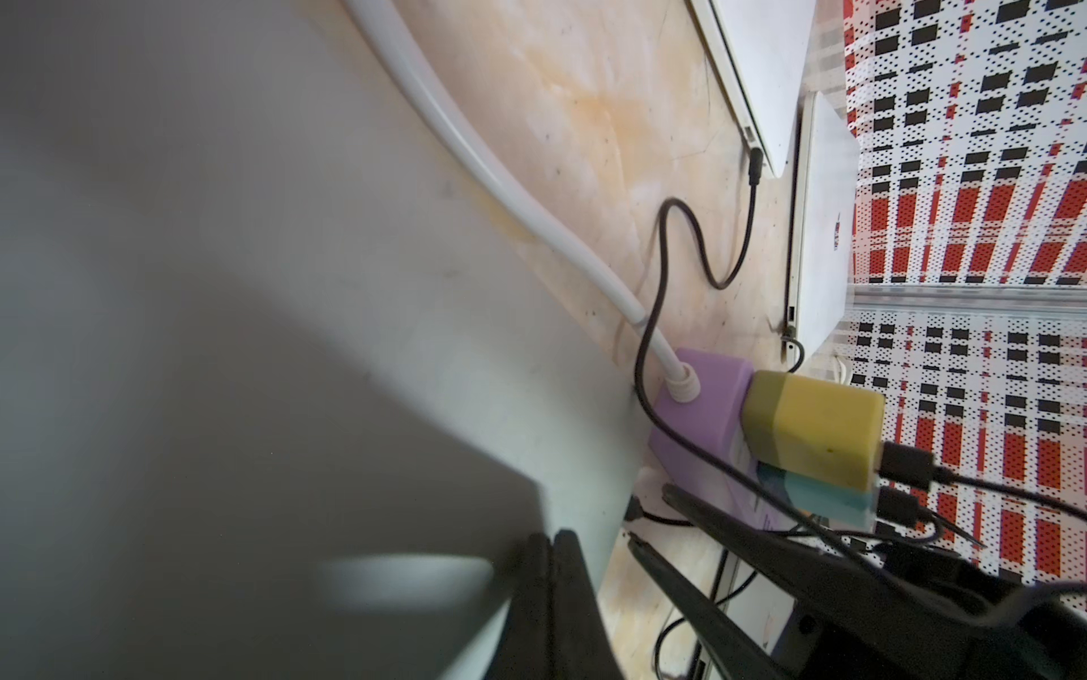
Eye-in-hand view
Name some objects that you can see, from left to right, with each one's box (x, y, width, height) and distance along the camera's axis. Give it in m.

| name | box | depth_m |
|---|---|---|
| white cable | [346, 0, 353, 402] | 0.067 |
| purple power strip | [649, 348, 139, 181] | 0.155 |
| white electronic device | [691, 0, 125, 177] | 0.181 |
| yellow power adapter | [741, 371, 143, 121] | 0.143 |
| white electronic device | [786, 92, 74, 264] | 0.343 |
| white cable | [832, 354, 22, 31] | 0.646 |

